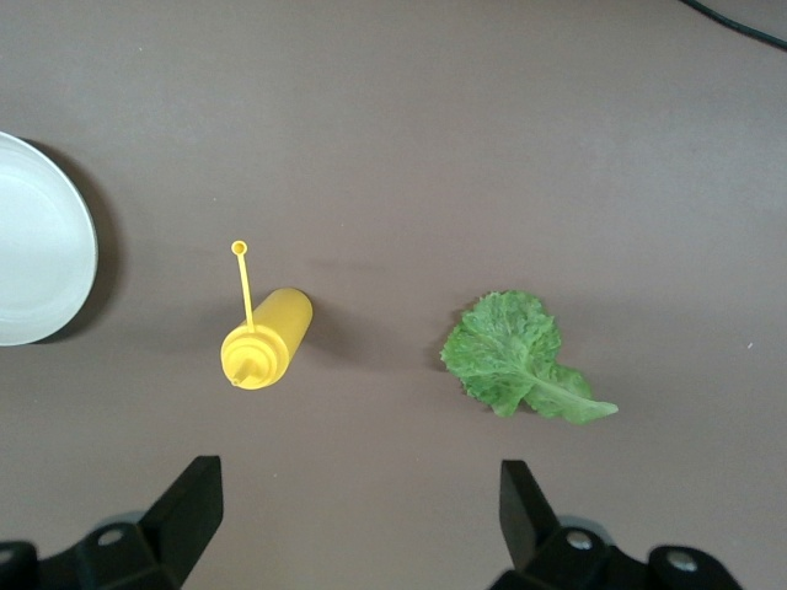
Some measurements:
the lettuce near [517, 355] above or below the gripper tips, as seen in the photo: above
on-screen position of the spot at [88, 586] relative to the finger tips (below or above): below
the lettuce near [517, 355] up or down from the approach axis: down
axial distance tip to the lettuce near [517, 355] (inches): 11.3
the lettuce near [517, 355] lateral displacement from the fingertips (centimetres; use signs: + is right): 12.8
